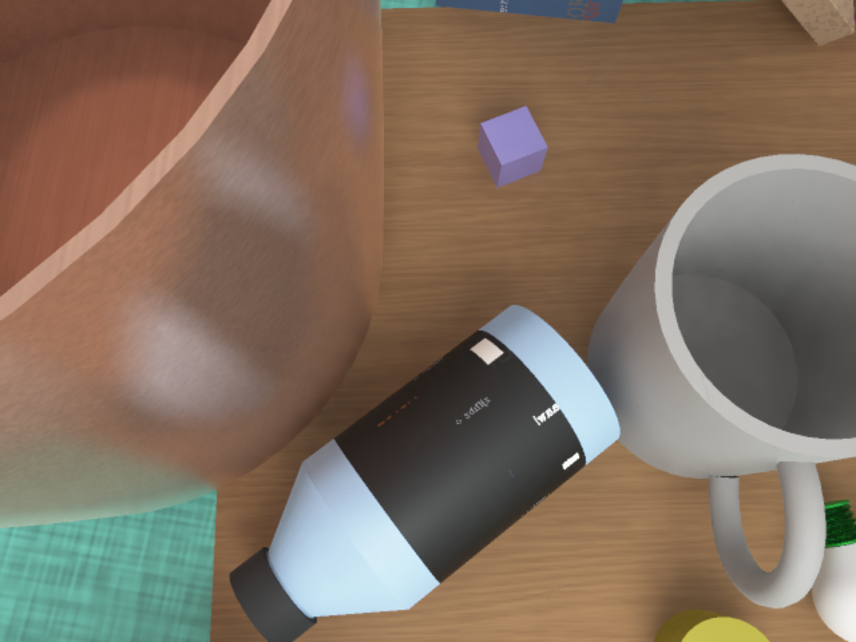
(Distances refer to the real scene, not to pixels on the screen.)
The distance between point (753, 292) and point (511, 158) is 11 centimetres.
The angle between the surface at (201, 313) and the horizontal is 88°.
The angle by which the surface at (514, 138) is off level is 0°.
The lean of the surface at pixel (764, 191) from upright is 0°.
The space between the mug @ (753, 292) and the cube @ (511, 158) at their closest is 6 centimetres.
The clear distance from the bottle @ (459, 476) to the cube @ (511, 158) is 6 centimetres.
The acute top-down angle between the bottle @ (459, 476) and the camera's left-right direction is 37°.
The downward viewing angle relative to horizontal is 74°.
